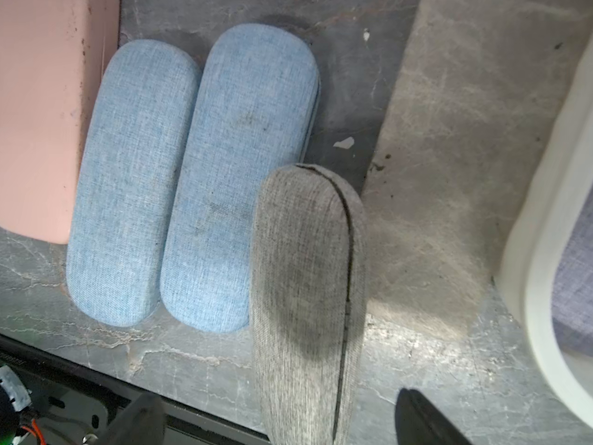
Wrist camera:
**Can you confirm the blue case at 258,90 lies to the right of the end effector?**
nope

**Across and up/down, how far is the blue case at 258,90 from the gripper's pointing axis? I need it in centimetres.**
1.2 cm left; 7.5 cm up

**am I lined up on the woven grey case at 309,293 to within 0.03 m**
yep

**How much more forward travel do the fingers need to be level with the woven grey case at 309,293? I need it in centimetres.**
about 3.6 cm

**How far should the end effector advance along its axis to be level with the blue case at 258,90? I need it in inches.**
about 4.0 in

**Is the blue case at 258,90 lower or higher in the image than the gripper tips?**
higher

